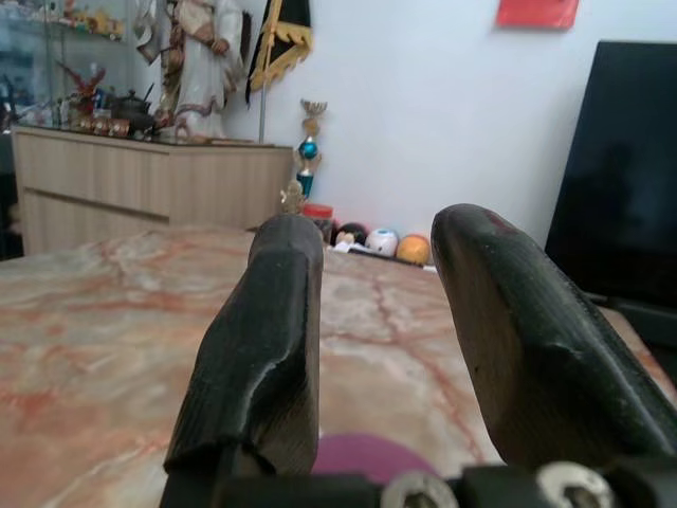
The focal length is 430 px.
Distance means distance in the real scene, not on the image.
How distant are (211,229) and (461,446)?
73.8cm

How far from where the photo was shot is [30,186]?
48.80 inches

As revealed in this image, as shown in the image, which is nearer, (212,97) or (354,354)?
(354,354)

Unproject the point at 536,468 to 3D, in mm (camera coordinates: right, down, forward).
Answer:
(36, 40, 77)

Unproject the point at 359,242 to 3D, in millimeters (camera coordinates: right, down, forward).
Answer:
(70, -13, 1432)

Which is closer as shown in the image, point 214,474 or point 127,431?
point 214,474

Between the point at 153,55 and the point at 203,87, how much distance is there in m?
0.198

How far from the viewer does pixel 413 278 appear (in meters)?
0.768

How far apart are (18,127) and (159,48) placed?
0.471 m

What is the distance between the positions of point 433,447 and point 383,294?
342mm

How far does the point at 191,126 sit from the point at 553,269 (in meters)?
1.440

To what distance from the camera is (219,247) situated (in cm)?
82.9

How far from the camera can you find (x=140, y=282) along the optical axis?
0.614 metres

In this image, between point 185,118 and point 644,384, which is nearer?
point 644,384

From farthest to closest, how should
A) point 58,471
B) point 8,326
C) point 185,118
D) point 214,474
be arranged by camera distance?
1. point 185,118
2. point 8,326
3. point 58,471
4. point 214,474

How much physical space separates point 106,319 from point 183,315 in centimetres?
8.5

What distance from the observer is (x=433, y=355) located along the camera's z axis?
19.37 inches

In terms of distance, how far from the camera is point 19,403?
0.341 m

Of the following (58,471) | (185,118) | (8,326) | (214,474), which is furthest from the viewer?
(185,118)

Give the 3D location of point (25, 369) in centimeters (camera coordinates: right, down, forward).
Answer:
(-28.3, 11.2, 38.4)

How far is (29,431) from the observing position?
313mm

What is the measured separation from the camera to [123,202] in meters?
1.115

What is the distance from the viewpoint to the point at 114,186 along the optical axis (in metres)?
1.115
